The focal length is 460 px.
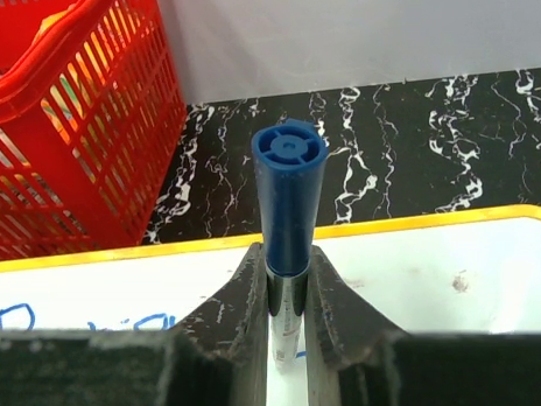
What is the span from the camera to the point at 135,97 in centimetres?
48.1

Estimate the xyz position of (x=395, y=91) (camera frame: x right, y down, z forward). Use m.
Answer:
(0.166, -0.147, 0.594)

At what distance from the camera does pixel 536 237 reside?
0.19 metres

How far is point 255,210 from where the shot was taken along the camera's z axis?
0.51m

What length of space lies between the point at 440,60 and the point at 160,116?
1.185 ft

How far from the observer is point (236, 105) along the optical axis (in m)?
0.65

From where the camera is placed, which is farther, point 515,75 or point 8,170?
point 515,75

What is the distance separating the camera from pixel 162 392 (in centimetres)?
3.7

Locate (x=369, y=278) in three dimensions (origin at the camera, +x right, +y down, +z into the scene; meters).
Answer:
(0.044, 0.033, 0.201)

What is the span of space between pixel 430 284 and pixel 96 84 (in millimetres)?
334

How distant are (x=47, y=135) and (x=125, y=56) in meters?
0.15

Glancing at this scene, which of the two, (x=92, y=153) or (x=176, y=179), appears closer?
(x=92, y=153)

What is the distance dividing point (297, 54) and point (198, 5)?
137mm

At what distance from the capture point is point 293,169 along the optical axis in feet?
0.26

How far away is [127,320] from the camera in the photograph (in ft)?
0.71

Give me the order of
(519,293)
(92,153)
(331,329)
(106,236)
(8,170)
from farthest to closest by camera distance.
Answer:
(106,236) → (92,153) → (8,170) → (519,293) → (331,329)

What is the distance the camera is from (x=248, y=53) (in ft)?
1.98

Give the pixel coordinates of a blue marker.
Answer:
(288,195)
